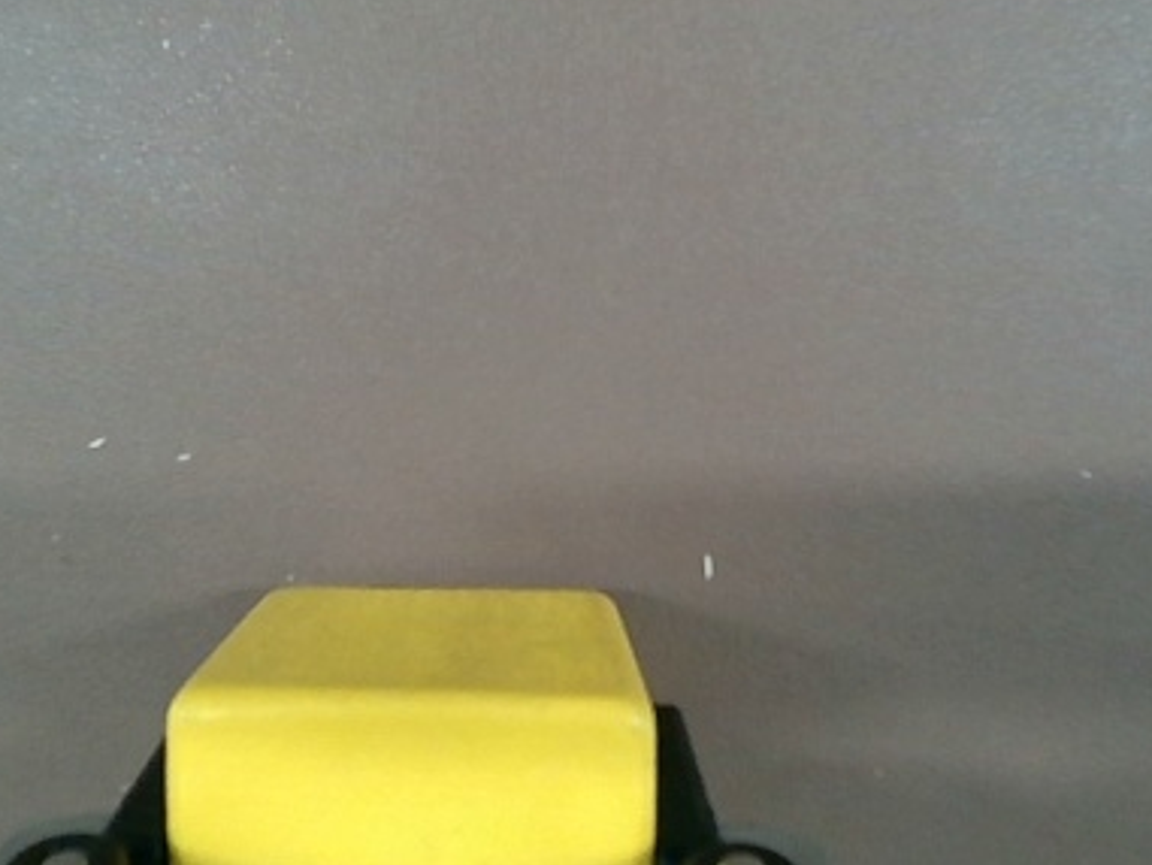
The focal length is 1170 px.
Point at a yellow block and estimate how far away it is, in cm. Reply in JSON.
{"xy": [412, 778], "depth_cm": 11.7}
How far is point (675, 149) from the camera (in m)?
0.17
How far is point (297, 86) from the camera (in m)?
0.17
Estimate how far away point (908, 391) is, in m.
0.17
